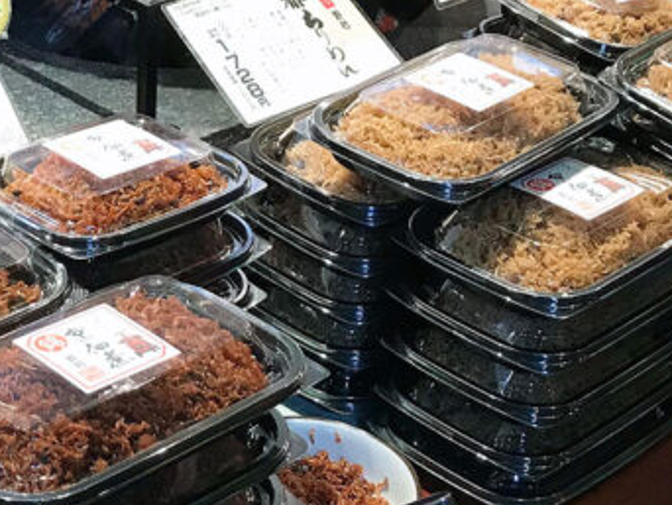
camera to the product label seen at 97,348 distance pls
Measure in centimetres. 108.0 cm
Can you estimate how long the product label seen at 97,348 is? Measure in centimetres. 7.6 cm
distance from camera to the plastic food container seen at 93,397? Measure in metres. 1.046 m
